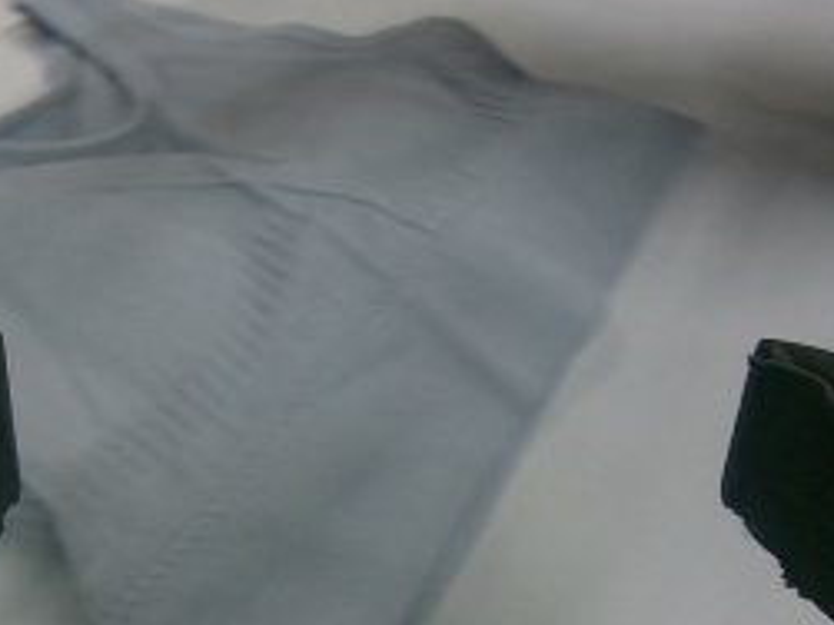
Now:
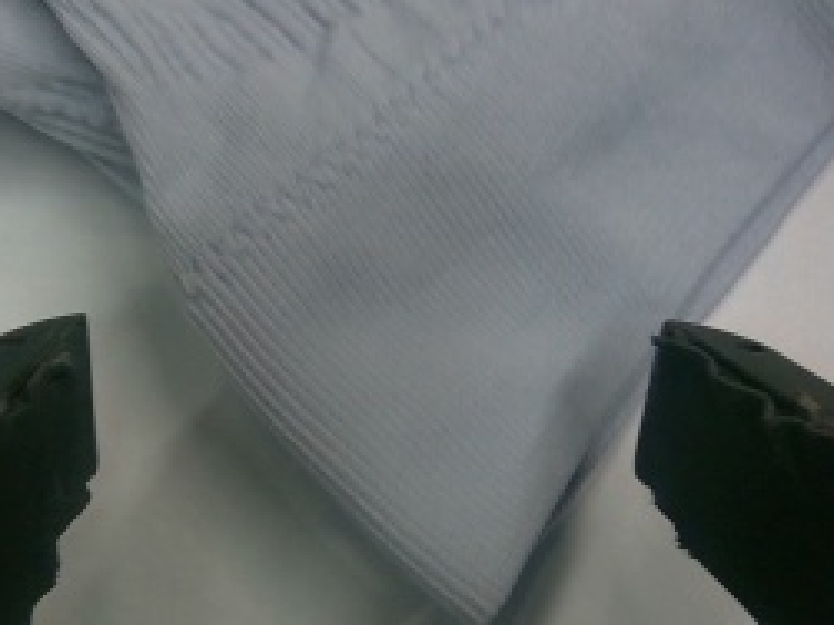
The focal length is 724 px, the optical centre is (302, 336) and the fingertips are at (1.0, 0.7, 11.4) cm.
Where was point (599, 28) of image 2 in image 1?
[346, 414]
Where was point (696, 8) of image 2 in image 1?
[405, 387]
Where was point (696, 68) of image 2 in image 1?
[411, 423]
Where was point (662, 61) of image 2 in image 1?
[388, 425]
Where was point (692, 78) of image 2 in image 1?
[410, 430]
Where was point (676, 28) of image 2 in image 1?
[398, 400]
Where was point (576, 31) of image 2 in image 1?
[331, 420]
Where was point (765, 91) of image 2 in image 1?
[461, 427]
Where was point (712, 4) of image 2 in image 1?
[415, 383]
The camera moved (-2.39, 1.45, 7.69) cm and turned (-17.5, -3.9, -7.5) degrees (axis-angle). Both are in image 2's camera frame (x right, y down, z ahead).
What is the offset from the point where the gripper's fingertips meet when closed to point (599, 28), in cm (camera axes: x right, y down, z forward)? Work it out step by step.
Match in image 1: (346, 414)
Lens distortion: small
Without the rotation = (346, 414) rotated by (17.5, 3.9, 7.5) degrees = (401, 200)
Disparity in x = 401 - 599 = -198 px
Pixels from centre = 401 - 302 = 99 px
Depth = (focal length * move right - pixels from centre * move ahead) / disparity = (724 * (-2.39) - 99 * 7.69) / (-198) = (-1730.36 - 761.31) / (-198) = -2491.67 / (-198) = 12.6 cm
Right of the camera = (x - centre x) * depth / focal length = (599 - 302) * 12.6 / 724 = 5.2 cm
Down from the camera = (y - centre y) * depth / focal length = (28 - 336) * 12.6 / 724 = -5.4 cm
From the fingertips = (right, down, depth) - fingertips = (5.2, -5.4, 12.6) - (1.0, 0.7, 11.4) = (4.2, -6.1, 1.2) cm
Would closing now pinch that exact spot? no
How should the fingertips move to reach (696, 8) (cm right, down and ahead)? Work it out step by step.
Match in image 1: (405, 387)
Lens distortion: small
Without the rotation = (405, 387) rotated by (17.5, 3.9, 7.5) degrees = (466, 179)
Disparity in x = 466 - 696 = -230 px
Pixels from centre = 466 - 302 = 164 px
Depth = (focal length * move right - pixels from centre * move ahead) / disparity = (724 * (-2.39) - 164 * 7.69) / (-230) = (-1730.36 - 1261.16) / (-230) = -2991.52 / (-230) = 13.0 cm
Right of the camera = (x - centre x) * depth / focal length = (696 - 302) * 13.0 / 724 = 7.1 cm
Down from the camera = (y - centre y) * depth / focal length = (8 - 336) * 13.0 / 724 = -5.9 cm
From the fingertips = (right, down, depth) - fingertips = (7.1, -5.9, 13.0) - (1.0, 0.7, 11.4) = (6.1, -6.6, 1.6) cm
Would closing now pinch that exact spot? no
